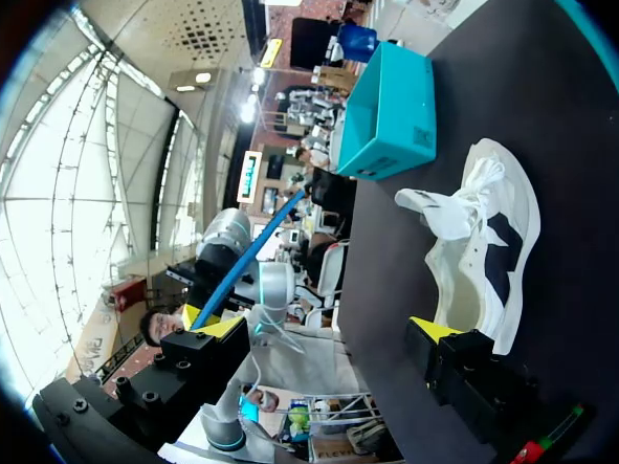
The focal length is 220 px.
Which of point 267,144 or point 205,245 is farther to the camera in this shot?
point 267,144

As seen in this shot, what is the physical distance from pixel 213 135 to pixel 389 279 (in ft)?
23.40

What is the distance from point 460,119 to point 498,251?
287 mm

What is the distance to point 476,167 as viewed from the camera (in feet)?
0.62

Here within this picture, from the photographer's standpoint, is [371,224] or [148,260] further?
[148,260]

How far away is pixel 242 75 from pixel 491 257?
24.461ft

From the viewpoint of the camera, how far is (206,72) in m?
4.77

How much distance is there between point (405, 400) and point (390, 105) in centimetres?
62.3

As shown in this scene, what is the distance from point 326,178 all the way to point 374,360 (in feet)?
5.46

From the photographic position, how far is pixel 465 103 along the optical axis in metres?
0.28

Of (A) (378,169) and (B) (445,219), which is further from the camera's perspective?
(A) (378,169)

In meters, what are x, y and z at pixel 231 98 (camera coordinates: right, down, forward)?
(-2.471, -4.112, 5.647)

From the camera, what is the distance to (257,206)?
702.0 cm

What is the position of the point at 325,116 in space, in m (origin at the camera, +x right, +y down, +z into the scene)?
(0.304, -2.550, 4.401)

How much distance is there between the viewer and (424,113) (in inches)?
14.86

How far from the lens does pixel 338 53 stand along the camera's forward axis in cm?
231.5

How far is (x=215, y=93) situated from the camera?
5363 mm

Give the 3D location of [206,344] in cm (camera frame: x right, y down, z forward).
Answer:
(-3.9, 4.1, 6.8)

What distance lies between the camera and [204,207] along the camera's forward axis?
683.8 cm

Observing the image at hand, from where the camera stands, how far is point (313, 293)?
315.4 centimetres

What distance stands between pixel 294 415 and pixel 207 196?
22.341 ft

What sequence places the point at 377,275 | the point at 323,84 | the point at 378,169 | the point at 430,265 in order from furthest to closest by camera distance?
the point at 323,84
the point at 377,275
the point at 378,169
the point at 430,265

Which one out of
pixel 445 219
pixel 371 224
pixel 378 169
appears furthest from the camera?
pixel 371 224
